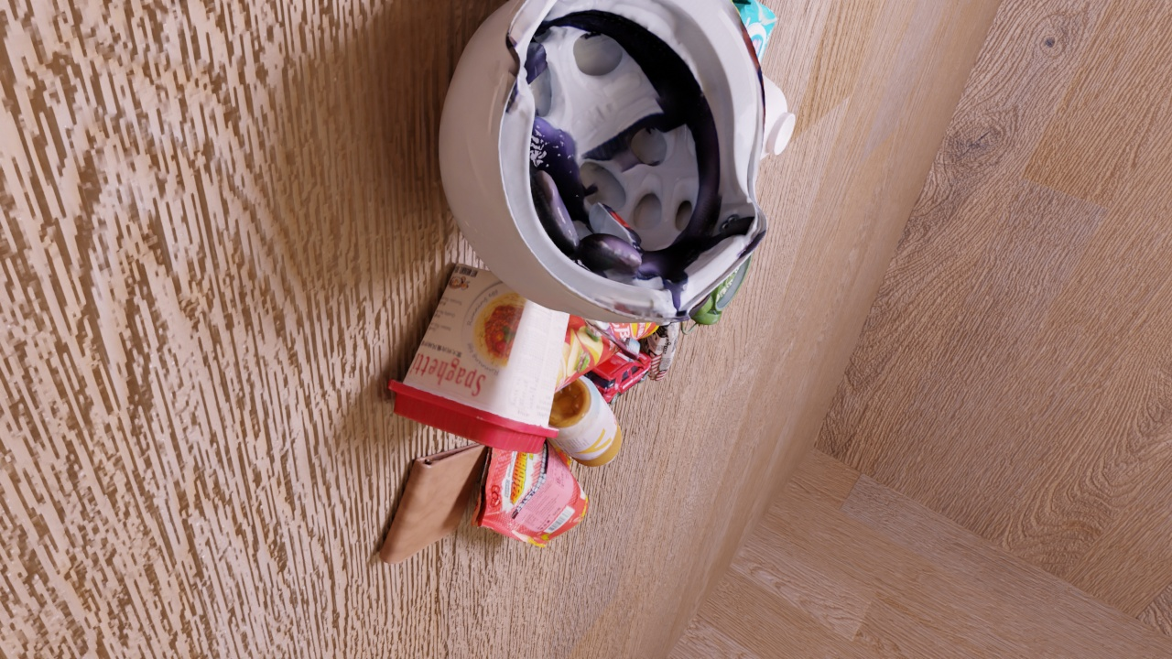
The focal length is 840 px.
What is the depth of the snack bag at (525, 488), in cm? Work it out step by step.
Edges: (480, 503), (589, 503)
Real size ≈ 11.5 cm
Size in the image = 589 − 480 = 109 px
Distance = focal length × real size / size in the image = 840 × 11.5 / 109 = 88.6 cm
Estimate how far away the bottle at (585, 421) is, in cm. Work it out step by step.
Edges: (584, 376), (584, 465)
Real size ≈ 9.5 cm
Size in the image = 465 − 376 = 89 px
Distance = focal length × real size / size in the image = 840 × 9.5 / 89 = 89.7 cm
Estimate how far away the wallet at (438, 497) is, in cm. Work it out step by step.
Edges: (485, 447), (383, 560)
Real size ≈ 14.2 cm
Size in the image = √((485 − 383)² + (560 − 447)²) = 152 px
Distance = focal length × real size / size in the image = 840 × 14.2 / 152 = 78.5 cm
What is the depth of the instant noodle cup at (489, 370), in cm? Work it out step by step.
Edges: (390, 380), (552, 437)
Real size ≈ 13.4 cm
Size in the image = √((552 − 390)² + (437 − 380)²) = 172 px
Distance = focal length × real size / size in the image = 840 × 13.4 / 172 = 65.4 cm
